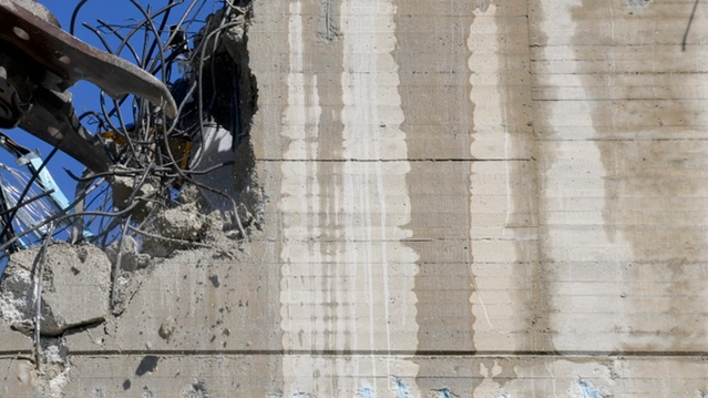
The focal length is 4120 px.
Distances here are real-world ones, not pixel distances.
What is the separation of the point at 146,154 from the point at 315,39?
124 cm

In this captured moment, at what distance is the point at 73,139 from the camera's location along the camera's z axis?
64.7 ft

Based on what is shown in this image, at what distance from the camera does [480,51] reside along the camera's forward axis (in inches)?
737

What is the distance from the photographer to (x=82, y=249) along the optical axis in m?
18.2

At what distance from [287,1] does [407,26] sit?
1.91ft

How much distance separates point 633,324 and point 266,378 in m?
1.60

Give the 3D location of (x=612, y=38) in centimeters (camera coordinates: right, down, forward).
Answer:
(117, -73, 1882)

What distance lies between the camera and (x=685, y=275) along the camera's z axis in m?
17.9

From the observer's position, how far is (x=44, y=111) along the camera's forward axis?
19.5m

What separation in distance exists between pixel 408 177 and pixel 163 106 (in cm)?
159

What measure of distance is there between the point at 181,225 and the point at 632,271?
2.02 metres

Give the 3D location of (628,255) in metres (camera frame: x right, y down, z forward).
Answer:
(1.20, 0.25, 18.02)

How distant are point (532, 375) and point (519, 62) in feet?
5.84

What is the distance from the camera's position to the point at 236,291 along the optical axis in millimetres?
17802

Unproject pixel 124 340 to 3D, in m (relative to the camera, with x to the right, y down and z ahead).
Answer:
(-0.99, 0.61, 17.73)

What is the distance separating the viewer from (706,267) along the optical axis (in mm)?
17985

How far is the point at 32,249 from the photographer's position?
1833 centimetres

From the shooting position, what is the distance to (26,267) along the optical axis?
1816 cm
